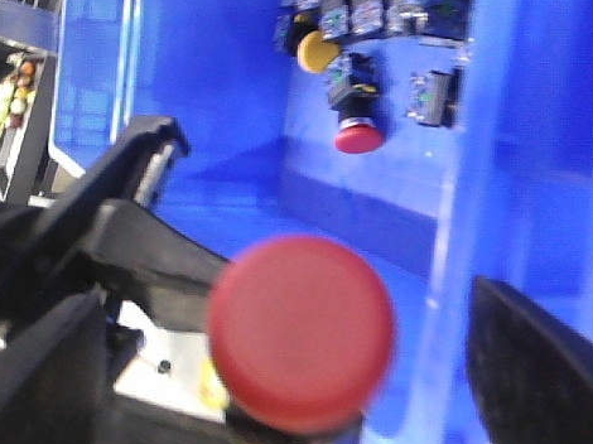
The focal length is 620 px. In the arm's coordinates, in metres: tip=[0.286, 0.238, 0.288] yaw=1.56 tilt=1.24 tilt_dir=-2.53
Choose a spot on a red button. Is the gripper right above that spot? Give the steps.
Red button: at (300, 328)
Where the gripper would land: (297, 334)
Error right in the image ≈ -0.001 m
Error up in the image ≈ 0.001 m
Image right, in the arm's axes = (cos(yaw), sin(yaw)) = (cos(1.56), sin(1.56)) = (0.011, 1.000)
Image up, in the arm's axes = (-sin(yaw), cos(yaw)) = (-1.000, 0.011)
Move = error right × image right + error up × image up = -0.001 × (0.011, 1.000) + 0.001 × (-1.000, 0.011) = (-0.001, -0.001) m
Target = tip + move = (0.286, 0.238) + (-0.001, -0.001) = (0.285, 0.237) m
Length of the move = √((-0.001)² + (-0.001)²) = 0.001 m
Lined up (within 0.02 m)? 0.001 < 0.02, so yes
